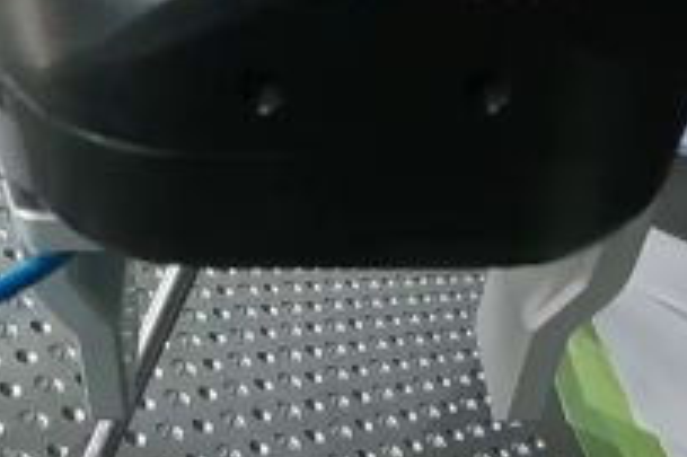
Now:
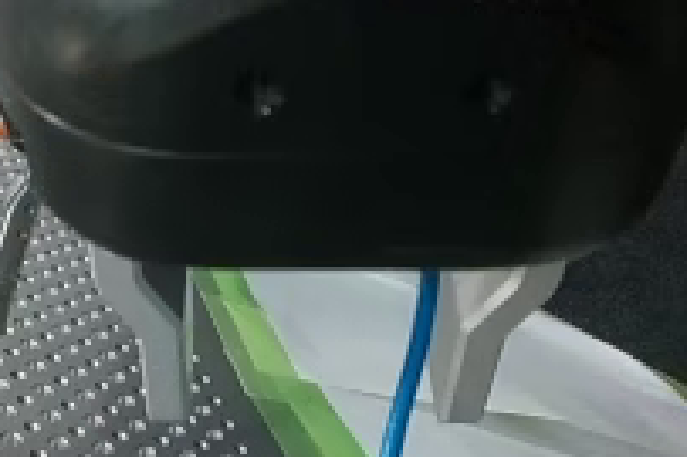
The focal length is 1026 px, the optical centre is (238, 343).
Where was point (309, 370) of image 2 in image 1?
[649, 421]
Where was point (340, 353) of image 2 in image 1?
out of view
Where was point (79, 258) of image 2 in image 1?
hidden
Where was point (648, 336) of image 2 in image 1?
out of view
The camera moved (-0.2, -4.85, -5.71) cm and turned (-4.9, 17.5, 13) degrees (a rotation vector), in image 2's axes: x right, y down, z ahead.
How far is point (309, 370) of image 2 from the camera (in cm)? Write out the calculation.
Match in image 1: (649, 421)
Lens distortion: small
With the camera's turn undone = (649, 421) rotated by (4.9, -17.5, -13) degrees = (315, 277)
Shift in y = 277 - 370 = -93 px
Pixels from centre = 277 - 343 = -66 px
Depth = (focal length * move down - pixels from centre * move ahead) / shift = (1026 * (-4.85) - (-66) * (-5.71)) / (-93) = (-4976.1 - 376.86) / (-93) = -5352.96 / (-93) = 57.6 cm
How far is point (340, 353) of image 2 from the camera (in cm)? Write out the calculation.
Match in image 1: out of view, so can't triangulate
Depth ≈ 62.8 cm
